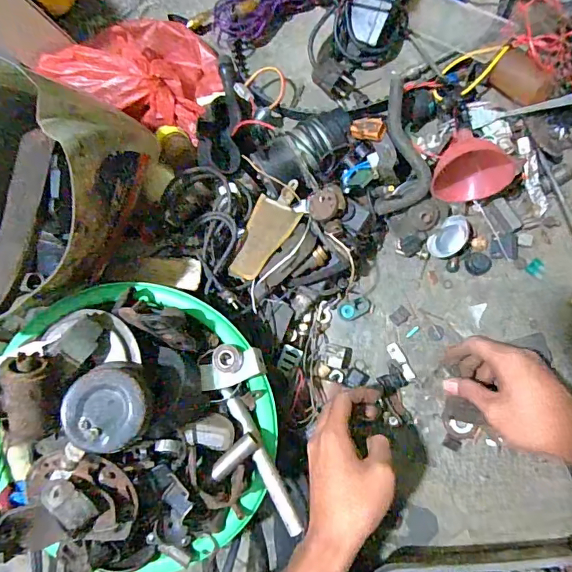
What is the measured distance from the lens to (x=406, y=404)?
50.4 cm

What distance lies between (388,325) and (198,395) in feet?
0.771

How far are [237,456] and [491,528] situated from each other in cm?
30.7

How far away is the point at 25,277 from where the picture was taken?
0.379 meters

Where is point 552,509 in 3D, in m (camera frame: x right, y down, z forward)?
(0.290, 0.244, 0.486)

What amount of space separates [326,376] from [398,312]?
0.365ft

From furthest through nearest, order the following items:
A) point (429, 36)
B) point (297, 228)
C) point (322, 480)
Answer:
point (429, 36)
point (297, 228)
point (322, 480)

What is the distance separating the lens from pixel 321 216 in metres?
0.463

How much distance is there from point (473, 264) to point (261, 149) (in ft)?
0.893

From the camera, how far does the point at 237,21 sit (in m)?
0.533

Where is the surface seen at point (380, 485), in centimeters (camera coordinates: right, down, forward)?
(7.9, 16.8, 37.6)

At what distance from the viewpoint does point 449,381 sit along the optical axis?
1.505ft

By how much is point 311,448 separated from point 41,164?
0.352m

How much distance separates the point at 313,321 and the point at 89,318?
24.6 cm

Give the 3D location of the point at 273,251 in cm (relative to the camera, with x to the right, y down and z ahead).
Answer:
(-1.3, -3.7, 47.5)

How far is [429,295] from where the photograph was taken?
515 millimetres

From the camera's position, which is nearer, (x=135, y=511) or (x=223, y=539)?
(x=135, y=511)

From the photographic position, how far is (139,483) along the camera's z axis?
370mm

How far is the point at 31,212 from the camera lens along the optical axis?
388mm

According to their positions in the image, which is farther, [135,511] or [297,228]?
[297,228]

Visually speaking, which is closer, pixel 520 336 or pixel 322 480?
pixel 322 480

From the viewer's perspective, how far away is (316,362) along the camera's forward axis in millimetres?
508

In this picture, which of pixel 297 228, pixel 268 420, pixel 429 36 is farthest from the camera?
pixel 429 36
